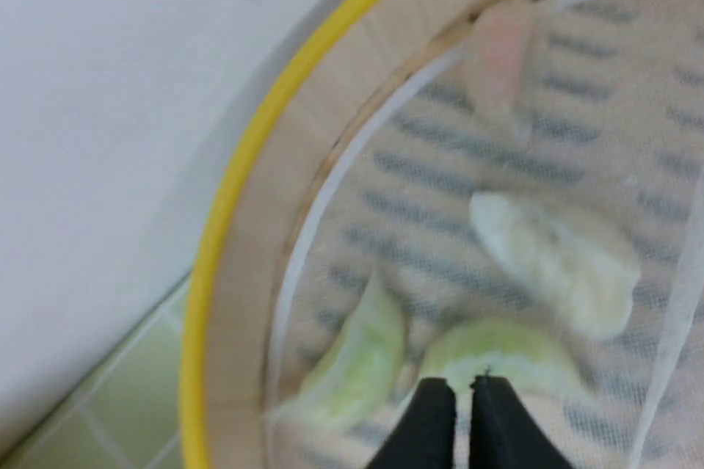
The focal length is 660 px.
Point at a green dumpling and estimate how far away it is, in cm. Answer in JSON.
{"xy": [503, 355], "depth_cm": 20.4}
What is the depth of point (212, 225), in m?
0.19
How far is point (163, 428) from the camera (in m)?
0.24
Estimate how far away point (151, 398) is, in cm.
24.1
